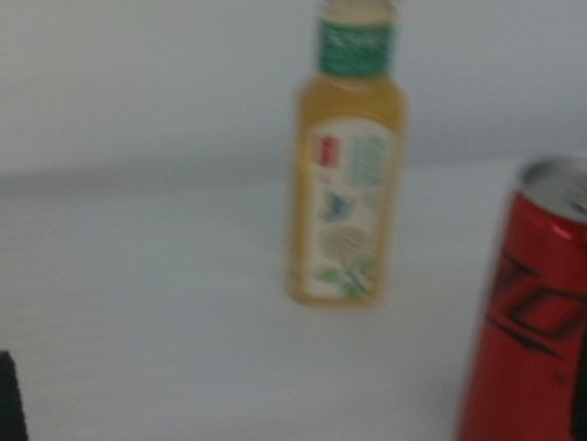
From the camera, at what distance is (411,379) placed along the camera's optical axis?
392 mm

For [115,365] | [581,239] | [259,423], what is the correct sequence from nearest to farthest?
[581,239]
[259,423]
[115,365]

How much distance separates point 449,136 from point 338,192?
0.303 m

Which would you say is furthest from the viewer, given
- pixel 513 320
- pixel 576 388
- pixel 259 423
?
pixel 259 423

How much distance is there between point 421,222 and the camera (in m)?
0.543

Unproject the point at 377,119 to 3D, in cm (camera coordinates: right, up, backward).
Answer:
(4.5, 5.4, -37.8)

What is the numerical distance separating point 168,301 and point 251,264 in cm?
6.7

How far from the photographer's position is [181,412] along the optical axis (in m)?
0.370

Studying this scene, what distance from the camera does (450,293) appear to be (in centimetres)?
46.5

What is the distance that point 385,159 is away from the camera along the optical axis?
39.1 centimetres

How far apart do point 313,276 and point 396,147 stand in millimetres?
95

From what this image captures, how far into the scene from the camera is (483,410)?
31.0 cm

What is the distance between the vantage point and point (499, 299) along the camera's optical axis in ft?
0.933

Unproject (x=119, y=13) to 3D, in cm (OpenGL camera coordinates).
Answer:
(-13.5, 16.1, -54.5)

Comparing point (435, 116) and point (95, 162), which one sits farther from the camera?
point (435, 116)

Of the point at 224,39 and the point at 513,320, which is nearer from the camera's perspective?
the point at 513,320

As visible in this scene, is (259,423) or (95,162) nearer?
(259,423)

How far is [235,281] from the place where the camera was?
1.540 feet

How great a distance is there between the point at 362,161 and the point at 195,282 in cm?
15.0

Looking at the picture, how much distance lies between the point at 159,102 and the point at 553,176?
38.6 centimetres

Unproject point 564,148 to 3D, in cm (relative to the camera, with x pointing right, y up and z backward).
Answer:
(26.7, 7.1, -70.6)

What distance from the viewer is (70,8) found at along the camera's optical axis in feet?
1.751

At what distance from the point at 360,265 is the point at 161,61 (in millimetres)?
260
